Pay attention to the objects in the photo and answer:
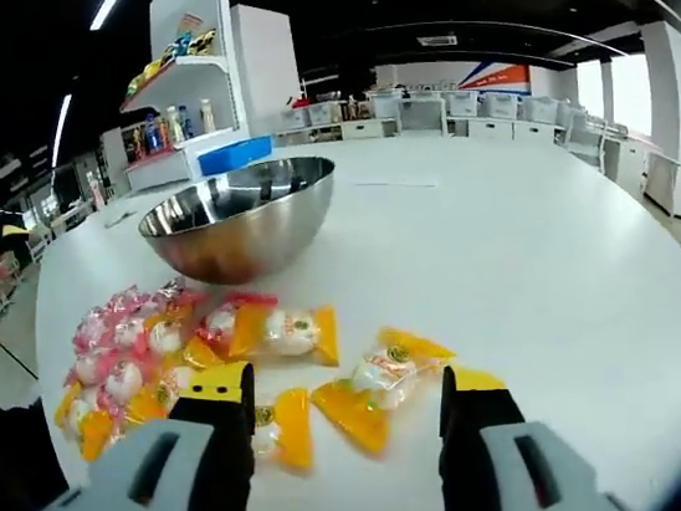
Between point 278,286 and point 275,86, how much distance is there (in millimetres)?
3235

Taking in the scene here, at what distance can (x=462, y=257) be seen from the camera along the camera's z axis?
0.227 metres

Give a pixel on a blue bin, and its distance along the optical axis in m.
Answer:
(229, 153), 0.830 m

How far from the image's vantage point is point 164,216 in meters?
0.233

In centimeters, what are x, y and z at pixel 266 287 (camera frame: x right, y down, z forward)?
(-6.8, 3.0, 23.5)

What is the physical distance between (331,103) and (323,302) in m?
2.541

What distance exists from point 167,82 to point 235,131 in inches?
17.90

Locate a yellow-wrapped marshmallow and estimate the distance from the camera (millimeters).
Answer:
(375,379), 123 millimeters

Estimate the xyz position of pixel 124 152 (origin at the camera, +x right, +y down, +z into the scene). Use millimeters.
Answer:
(-6300, -2888, 5231)

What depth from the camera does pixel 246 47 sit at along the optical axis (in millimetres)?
2071

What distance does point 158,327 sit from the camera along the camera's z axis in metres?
0.171

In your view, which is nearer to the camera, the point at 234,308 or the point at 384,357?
the point at 384,357

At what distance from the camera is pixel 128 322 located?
0.582 feet

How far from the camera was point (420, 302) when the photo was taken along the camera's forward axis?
0.190 meters

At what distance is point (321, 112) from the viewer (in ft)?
7.742

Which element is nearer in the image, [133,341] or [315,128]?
[133,341]

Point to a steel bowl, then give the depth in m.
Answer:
(241,214), 0.151 m

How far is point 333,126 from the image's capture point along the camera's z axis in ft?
7.568

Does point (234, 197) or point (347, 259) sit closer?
point (347, 259)

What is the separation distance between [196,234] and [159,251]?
5.5 centimetres
